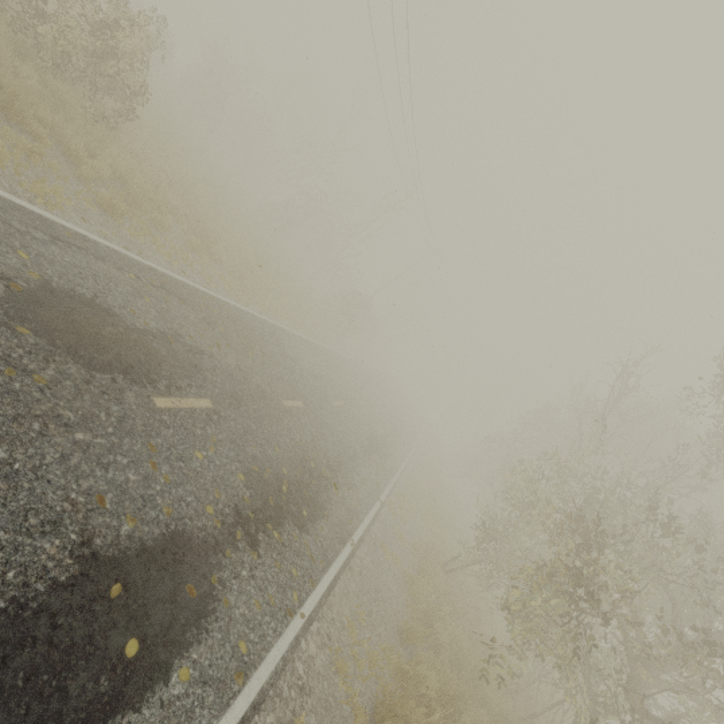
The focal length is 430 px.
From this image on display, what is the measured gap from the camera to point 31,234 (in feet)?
19.2

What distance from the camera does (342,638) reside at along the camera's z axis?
738cm

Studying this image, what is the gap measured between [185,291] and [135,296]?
2.38m

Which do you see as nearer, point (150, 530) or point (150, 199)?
point (150, 530)

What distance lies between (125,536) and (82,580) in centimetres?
66

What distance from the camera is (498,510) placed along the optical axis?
27342mm

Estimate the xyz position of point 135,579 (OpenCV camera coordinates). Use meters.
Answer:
(-2.20, 2.09, 4.13)

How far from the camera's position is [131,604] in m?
3.95

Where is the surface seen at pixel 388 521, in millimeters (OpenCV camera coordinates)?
(804, 5093, 14025)

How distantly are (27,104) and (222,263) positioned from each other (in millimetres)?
7667

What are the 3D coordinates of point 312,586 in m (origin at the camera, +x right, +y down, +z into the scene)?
(-0.82, 3.66, 7.14)

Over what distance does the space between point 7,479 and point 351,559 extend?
7.41 m

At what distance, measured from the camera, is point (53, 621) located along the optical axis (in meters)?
3.27

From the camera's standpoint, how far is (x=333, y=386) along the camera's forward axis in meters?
17.5

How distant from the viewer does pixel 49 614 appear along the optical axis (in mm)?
3267

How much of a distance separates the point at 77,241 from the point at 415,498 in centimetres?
1673

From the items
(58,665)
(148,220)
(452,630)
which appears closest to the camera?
(58,665)

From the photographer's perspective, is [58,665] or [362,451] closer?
[58,665]

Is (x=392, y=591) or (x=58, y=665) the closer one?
(x=58, y=665)

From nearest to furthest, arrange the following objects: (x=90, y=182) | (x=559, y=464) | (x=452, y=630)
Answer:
1. (x=90, y=182)
2. (x=452, y=630)
3. (x=559, y=464)

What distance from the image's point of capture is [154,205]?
38.2 ft
